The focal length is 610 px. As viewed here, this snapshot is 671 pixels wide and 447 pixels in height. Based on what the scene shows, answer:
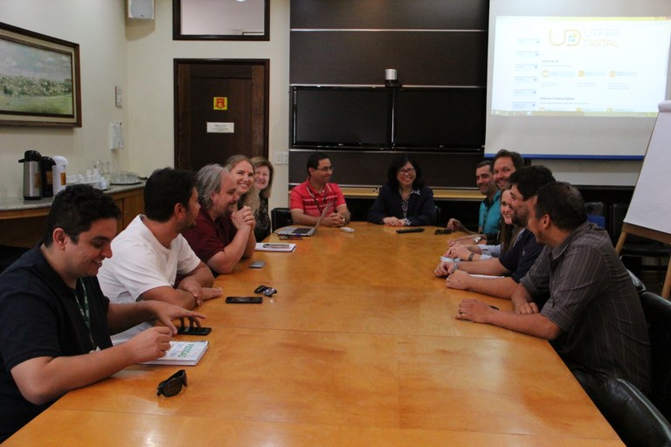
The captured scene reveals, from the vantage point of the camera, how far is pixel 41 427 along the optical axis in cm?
130

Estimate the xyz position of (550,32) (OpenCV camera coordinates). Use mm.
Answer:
(2086, -1849, 5902)

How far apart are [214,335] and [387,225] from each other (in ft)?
10.3

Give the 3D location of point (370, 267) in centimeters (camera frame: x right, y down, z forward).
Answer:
(18, 23, 315)

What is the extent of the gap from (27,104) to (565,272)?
4.25m

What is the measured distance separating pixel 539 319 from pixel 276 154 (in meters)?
4.80

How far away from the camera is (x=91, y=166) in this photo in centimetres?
571

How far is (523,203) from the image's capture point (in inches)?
107

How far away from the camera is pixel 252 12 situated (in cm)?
654

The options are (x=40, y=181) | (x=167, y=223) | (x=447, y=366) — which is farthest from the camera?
(x=40, y=181)

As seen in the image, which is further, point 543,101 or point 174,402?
point 543,101

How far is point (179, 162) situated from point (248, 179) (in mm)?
3114

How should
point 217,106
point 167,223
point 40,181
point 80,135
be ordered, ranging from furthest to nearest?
point 217,106
point 80,135
point 40,181
point 167,223

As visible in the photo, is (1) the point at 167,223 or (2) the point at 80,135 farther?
(2) the point at 80,135

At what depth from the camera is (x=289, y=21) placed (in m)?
6.28

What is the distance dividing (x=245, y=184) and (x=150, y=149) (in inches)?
128

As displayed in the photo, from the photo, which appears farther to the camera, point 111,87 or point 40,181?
point 111,87

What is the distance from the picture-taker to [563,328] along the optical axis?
2.05m

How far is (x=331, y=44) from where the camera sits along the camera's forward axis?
20.3 ft

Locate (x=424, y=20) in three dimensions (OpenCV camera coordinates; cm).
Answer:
(89, -204, 613)

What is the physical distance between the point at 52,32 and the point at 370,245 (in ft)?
10.8

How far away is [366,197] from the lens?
6.07m

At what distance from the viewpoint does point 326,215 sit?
4859 mm
